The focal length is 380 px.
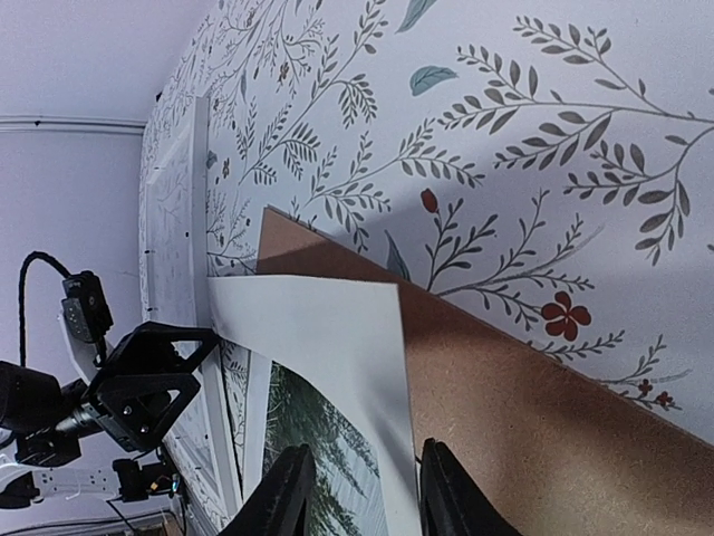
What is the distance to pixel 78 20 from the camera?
13.93 inches

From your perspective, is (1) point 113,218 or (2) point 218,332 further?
(1) point 113,218

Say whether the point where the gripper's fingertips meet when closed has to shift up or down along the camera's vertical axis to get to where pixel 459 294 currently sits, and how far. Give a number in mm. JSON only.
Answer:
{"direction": "up", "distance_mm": 43}

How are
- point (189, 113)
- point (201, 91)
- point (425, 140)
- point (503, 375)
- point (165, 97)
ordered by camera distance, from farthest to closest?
1. point (165, 97)
2. point (189, 113)
3. point (201, 91)
4. point (425, 140)
5. point (503, 375)

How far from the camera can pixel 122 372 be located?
0.900 feet

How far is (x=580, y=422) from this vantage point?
0.301 feet

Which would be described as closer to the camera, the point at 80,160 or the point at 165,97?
the point at 165,97

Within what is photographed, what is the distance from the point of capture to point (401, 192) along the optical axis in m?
0.147

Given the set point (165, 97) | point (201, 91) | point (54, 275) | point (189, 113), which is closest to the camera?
point (201, 91)

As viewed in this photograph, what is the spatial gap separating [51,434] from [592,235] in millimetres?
442

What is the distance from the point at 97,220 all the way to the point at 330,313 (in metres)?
0.839

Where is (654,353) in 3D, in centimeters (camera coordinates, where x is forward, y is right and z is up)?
(7.7, 7.7, -2.3)

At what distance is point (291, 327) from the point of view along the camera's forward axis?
0.210 m

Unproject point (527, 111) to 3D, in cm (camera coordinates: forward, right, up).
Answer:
(10.4, 5.2, 4.8)

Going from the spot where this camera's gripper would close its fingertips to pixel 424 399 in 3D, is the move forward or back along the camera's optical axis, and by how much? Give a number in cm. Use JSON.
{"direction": "forward", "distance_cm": 4.6}

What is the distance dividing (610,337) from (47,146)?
1027mm

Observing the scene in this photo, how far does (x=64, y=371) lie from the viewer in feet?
2.248

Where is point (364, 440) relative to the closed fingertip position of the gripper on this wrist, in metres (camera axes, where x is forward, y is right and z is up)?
(0.074, 0.001, -0.030)

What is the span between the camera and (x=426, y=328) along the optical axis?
0.138 meters

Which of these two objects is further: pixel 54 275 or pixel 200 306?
pixel 54 275

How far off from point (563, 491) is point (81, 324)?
319mm

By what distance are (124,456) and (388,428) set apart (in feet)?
3.082

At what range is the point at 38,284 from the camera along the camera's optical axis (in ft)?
2.149

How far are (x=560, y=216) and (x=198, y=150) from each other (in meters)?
0.332

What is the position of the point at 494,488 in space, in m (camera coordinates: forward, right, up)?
(0.113, 0.048, -0.079)

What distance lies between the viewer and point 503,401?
11.3 centimetres

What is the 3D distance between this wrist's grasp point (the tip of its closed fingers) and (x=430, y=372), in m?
0.052
